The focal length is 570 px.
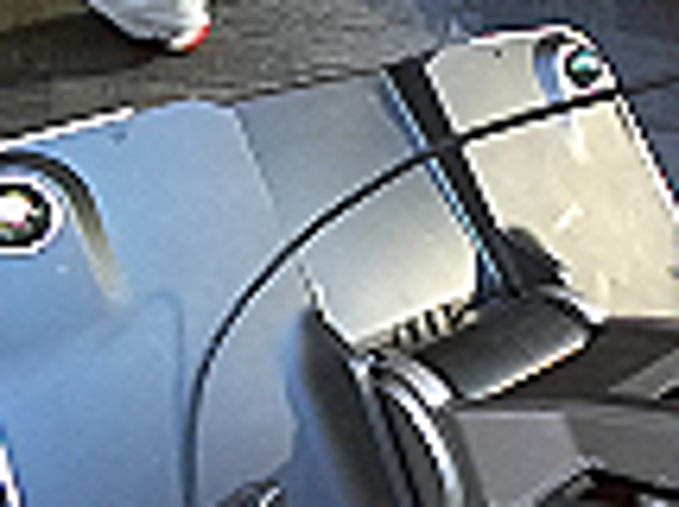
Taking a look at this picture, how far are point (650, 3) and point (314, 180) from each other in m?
0.957

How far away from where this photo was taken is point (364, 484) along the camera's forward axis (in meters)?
0.418

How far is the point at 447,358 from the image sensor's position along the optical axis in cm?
39.3

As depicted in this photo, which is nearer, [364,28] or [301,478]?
[301,478]

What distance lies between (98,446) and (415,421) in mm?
206

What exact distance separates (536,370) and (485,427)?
0.074 metres

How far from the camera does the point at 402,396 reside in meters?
0.378

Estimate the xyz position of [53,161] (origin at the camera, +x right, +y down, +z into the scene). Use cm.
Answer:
(-20.1, -6.5, 40.4)

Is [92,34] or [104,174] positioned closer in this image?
[104,174]

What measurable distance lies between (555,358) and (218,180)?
28.0 centimetres

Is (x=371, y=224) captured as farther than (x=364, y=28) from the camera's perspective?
No

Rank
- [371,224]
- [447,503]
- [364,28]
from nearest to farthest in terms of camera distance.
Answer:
[447,503]
[371,224]
[364,28]

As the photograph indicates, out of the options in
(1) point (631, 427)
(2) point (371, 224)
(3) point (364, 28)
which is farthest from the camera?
(3) point (364, 28)

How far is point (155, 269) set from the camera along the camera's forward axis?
0.408m

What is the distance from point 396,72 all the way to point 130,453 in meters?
0.419

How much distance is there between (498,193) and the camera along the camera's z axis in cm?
53.4

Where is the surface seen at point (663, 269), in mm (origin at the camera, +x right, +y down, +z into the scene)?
(339, 17, 588)

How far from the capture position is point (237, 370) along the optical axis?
0.410 m

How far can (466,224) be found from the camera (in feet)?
1.793

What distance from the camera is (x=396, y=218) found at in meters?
0.526

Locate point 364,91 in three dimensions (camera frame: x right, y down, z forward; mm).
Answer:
(25, -160, 568)

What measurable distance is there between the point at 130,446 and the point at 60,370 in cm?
6.7

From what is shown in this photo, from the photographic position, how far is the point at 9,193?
1.223 ft
